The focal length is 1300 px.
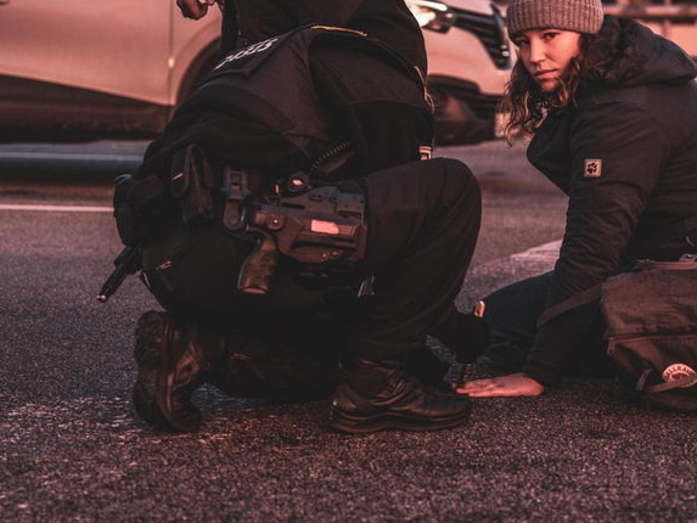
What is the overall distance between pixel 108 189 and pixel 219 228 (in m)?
5.51

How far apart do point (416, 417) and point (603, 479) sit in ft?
1.54

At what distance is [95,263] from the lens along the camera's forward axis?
17.7ft

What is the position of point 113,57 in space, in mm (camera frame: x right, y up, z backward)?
(-1357, 1180, -7561)

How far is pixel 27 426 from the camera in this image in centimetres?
303

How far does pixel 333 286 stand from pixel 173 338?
36 cm

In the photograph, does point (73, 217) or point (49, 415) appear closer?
point (49, 415)

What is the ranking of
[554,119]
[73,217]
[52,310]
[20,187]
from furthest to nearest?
[20,187] → [73,217] → [52,310] → [554,119]

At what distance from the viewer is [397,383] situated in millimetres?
2848

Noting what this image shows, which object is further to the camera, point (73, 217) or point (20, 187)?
point (20, 187)

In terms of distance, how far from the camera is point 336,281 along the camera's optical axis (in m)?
2.69

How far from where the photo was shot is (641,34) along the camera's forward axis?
324cm

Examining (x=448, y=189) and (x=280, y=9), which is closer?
(x=448, y=189)

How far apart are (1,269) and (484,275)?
6.24 feet

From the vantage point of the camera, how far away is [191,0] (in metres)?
3.86

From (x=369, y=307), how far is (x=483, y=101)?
16.6ft

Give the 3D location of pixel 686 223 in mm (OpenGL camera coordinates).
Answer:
(871, 98, -3297)

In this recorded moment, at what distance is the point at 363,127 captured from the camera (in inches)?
108

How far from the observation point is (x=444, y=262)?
2.78 m

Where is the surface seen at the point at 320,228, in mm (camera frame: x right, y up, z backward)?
(-54, 65, -2533)

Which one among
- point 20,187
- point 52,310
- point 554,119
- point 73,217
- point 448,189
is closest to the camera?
point 448,189

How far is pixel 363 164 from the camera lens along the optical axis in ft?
9.14

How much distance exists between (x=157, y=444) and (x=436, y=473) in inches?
25.0
